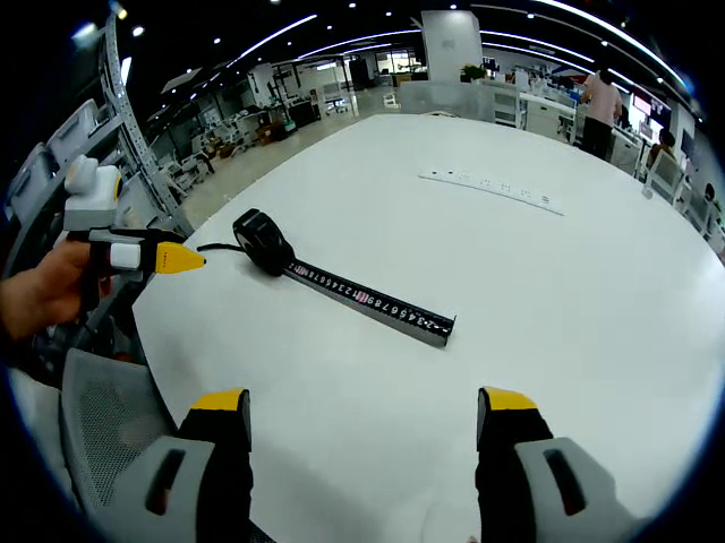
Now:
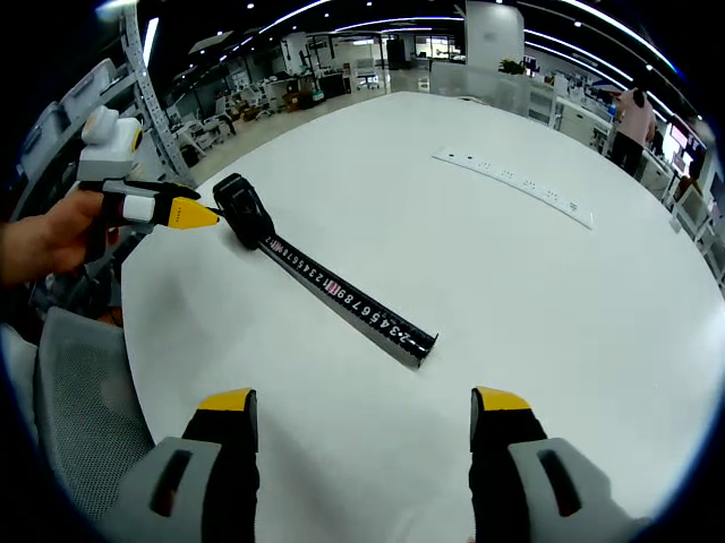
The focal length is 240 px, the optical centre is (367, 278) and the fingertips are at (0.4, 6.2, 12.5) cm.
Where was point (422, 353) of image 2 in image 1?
[446, 334]
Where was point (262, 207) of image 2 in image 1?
[282, 238]
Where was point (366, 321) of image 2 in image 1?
[396, 318]
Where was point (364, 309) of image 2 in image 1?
[392, 309]
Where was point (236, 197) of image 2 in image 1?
[260, 230]
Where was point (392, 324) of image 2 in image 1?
[418, 316]
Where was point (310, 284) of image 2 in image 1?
[341, 297]
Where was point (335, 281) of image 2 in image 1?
[363, 291]
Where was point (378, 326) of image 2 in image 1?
[407, 319]
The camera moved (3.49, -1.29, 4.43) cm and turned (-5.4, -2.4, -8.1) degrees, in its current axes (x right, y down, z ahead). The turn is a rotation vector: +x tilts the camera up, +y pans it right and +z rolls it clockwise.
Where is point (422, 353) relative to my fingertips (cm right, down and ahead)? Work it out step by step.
Same point in image 1: (446, 334)
Lens distortion: small
Corrected for the turn = (446, 334) rotated by (5.4, 2.4, 8.1) degrees = (449, 322)
Shift in y = 322 - 353 = -31 px
Pixels from centre = 322 - 278 = 44 px
Depth = (focal length * move down - pixels from centre * move ahead) / shift = (240 * (-1.29) - 44 * 4.43) / (-31) = (-309.6 - 194.92) / (-31) = -504.52 / (-31) = 16.3 cm
Right of the camera: about 3.9 cm
Down from the camera: about 5.4 cm
Offset = (right, down, depth) - fingertips = (3.9, 5.4, 16.3) - (0.4, 6.2, 12.5) = (3.5, -0.8, 3.8) cm
Would the fingertips close on that exact spot? no
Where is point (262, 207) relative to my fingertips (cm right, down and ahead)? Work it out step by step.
Same point in image 1: (282, 238)
Lens distortion: too large to triangulate
Depth by eye: about 25.6 cm
Right of the camera: about -12.4 cm
Down from the camera: about -8.4 cm
Offset = (right, down, depth) - fingertips = (-12.4, -8.4, 25.6) - (0.4, 6.2, 12.5) = (-12.8, -14.6, 13.1) cm
Would the fingertips close on that exact spot? no
